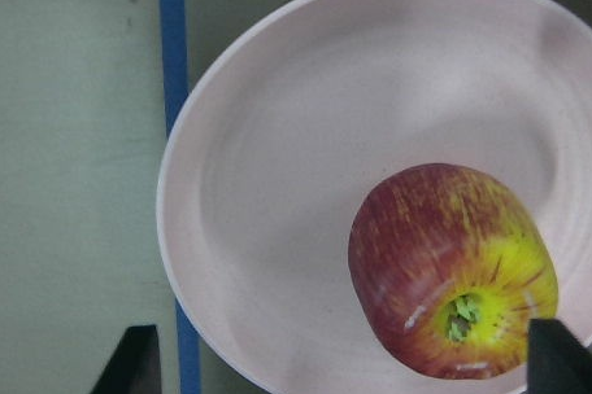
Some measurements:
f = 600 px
<question>Measured directly from the gripper's fingertips, is the bowl located at (384, 73) at most 3.1 inches away?</question>
<answer>no</answer>
<question>Which direction on screen, down or up, brings the apple to the bowl located at (384, 73)?</question>
<answer>up</answer>
<question>Does a leftward translation of the gripper move it toward the apple?</question>
<answer>no</answer>
